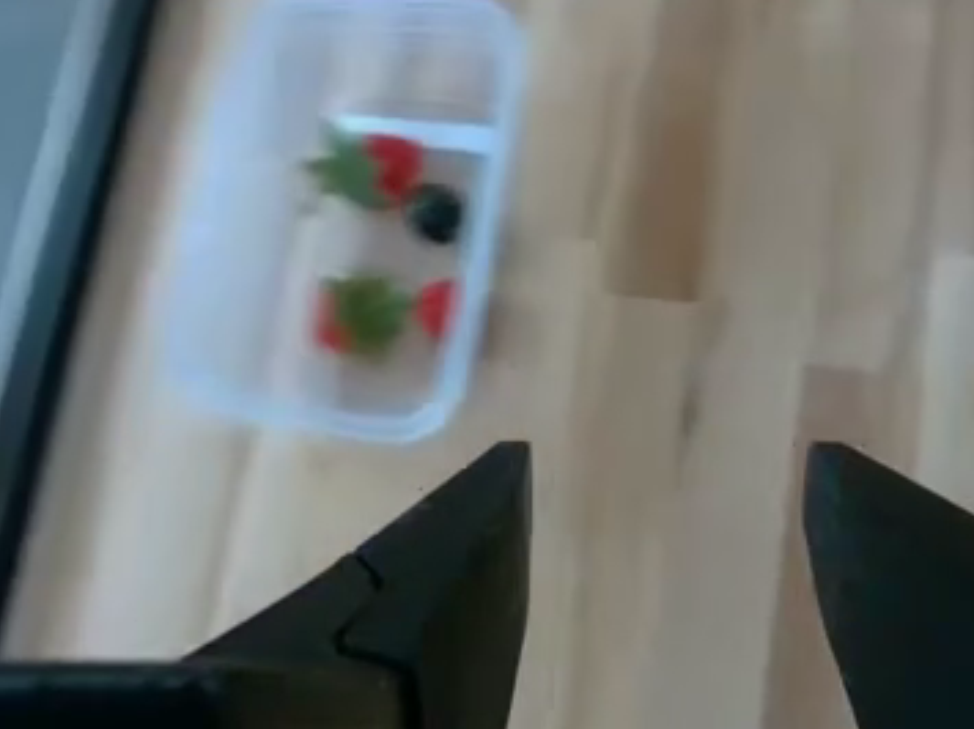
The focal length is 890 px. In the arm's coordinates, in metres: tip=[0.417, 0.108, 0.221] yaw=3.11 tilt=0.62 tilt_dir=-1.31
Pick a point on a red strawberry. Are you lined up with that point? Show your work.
Red strawberry: pixel (393, 152)
Where the gripper would land if it went straight down: (762, 531)
Error right in the picture ≈ -0.149 m
Error up in the picture ≈ 0.161 m
Picture right, in the arm's axes = (cos(yaw), sin(yaw)) = (cos(3.11), sin(3.11)) = (-1.000, 0.032)
Picture up, in the arm's axes = (-sin(yaw), cos(yaw)) = (-0.032, -1.000)
Move = error right × picture right + error up × picture up = -0.149 × (-1.000, 0.032) + 0.161 × (-0.032, -1.000) = (0.144, -0.166) m
Goal = tip + move = (0.417, 0.108) + (0.144, -0.166) = (0.561, -0.058) m
Length of the move = √(0.144² + (-0.166)²) = 0.220 m
Lined up (within 0.02 m)? 0.220 ≥ 0.02, so no
